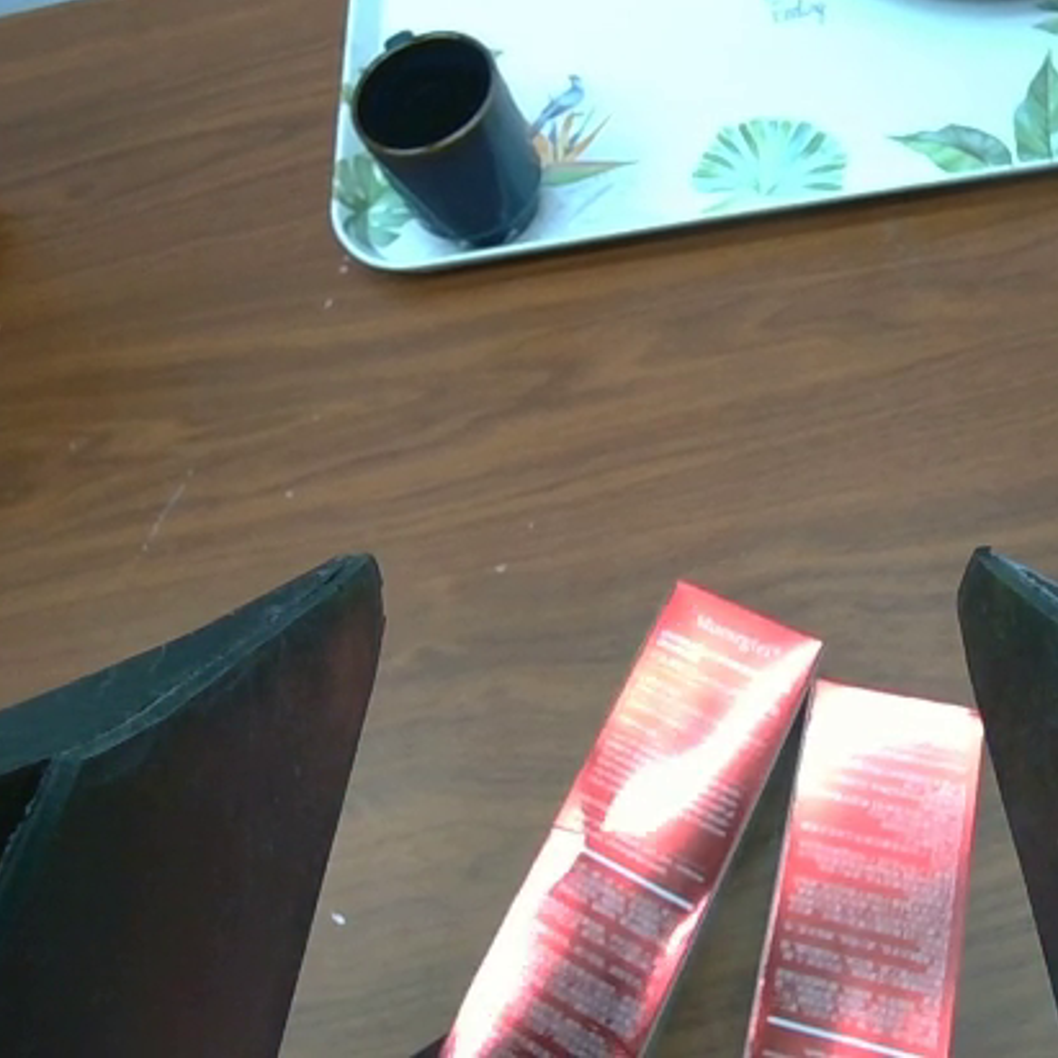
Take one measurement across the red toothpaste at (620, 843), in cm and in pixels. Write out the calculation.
Physical size ~ 5.4 cm
Edge pixels: (560, 813), (714, 890)
Size in pixels = sqrt((714 - 560)**2 + (890 - 813)**2) = 172 px
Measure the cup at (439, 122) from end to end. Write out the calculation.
Physical size ~ 9.6 cm
Edge pixels: (395, 37), (501, 242)
Size in pixels = sqrt((501 - 395)**2 + (242 - 37)**2) = 231 px
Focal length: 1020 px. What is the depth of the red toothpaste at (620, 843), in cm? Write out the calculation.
Depth = focal length * physical size / size in pixels = 1020 * 5.4 / 172 = 32.0 cm
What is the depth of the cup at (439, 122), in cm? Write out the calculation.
Depth = focal length * physical size / size in pixels = 1020 * 9.6 / 231 = 42.4 cm
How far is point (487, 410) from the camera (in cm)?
44.2
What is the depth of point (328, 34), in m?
0.562
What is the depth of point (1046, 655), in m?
0.114
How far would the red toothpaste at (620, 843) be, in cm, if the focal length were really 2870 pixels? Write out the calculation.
Depth = focal length * physical size / size in pixels = 2870 * 5.4 / 172 = 90.1 cm
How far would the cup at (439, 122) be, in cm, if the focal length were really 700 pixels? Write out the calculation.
Depth = focal length * physical size / size in pixels = 700 * 9.6 / 231 = 29.1 cm
